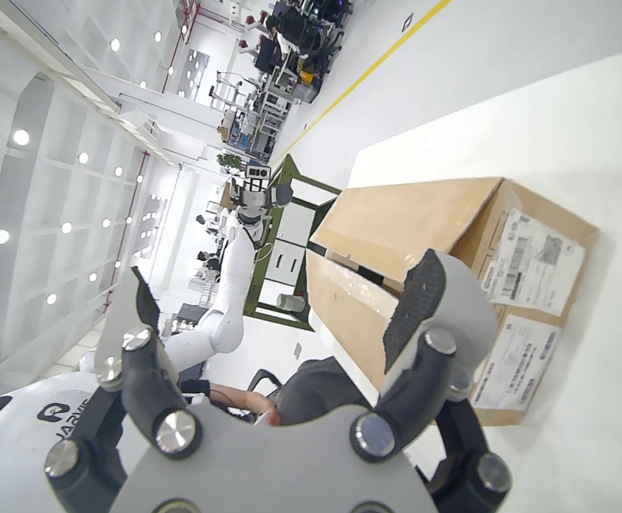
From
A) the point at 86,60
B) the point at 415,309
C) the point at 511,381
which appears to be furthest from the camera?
the point at 86,60

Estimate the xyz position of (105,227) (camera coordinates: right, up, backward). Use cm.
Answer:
(-487.3, 68.2, -564.1)

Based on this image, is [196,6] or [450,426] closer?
[450,426]

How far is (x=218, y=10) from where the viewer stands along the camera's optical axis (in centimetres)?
568.4

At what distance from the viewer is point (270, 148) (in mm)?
6301

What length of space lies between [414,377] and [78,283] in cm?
725.6

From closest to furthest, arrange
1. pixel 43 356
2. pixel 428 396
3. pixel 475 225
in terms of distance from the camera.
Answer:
pixel 428 396, pixel 475 225, pixel 43 356

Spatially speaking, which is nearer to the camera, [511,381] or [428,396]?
[428,396]

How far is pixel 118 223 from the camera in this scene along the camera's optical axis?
6072 mm

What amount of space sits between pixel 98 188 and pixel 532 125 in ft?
23.195

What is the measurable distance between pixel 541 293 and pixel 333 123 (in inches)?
138.41

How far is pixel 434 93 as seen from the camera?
62.59 inches

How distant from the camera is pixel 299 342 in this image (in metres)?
2.531

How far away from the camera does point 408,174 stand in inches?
23.66

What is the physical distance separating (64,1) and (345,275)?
576.4 centimetres

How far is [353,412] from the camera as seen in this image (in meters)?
0.062

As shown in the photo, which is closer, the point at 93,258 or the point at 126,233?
the point at 93,258

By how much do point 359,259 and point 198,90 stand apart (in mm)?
7893

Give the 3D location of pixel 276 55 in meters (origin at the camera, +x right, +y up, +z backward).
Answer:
(-0.625, 3.617, -4.477)

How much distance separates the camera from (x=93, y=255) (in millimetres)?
5445

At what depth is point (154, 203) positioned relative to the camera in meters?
6.466

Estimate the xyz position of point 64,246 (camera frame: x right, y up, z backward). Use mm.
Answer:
(-4911, 186, -4598)

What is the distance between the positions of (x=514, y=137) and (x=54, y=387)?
2.488 ft
